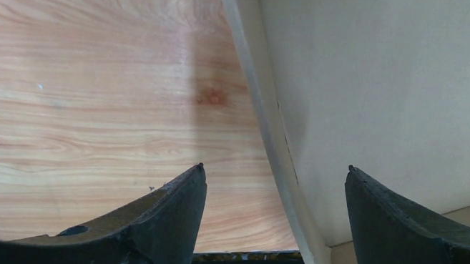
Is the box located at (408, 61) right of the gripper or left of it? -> Right.
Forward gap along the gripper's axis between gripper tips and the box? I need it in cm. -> Roughly 7.2 cm.
